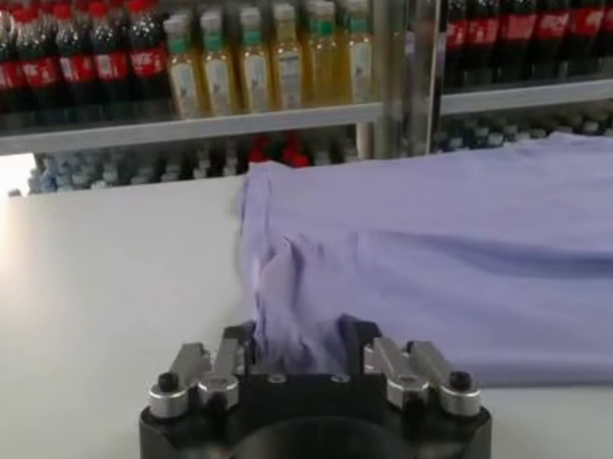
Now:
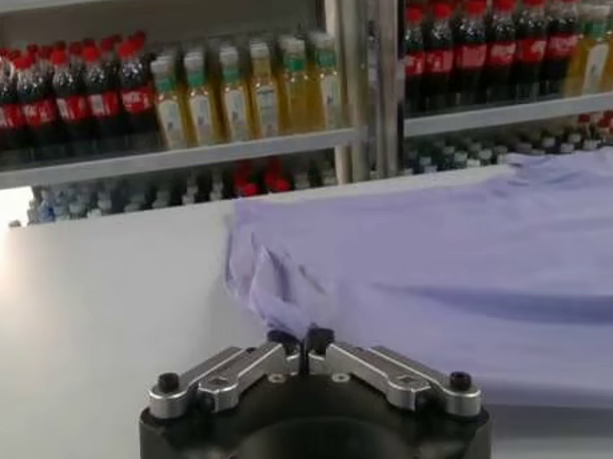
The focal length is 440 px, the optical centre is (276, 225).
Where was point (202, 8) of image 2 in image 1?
out of view
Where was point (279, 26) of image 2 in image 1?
out of view
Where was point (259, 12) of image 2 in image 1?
out of view
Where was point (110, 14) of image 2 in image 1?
out of view
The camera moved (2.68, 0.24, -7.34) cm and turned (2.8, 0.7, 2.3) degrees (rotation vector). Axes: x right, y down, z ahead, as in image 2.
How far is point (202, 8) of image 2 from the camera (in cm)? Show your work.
Same point in image 1: out of view, so can't triangulate
Depth by eye: about 118.3 cm
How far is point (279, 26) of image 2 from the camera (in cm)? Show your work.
Same point in image 1: out of view, so can't triangulate
Depth by eye: about 122.6 cm
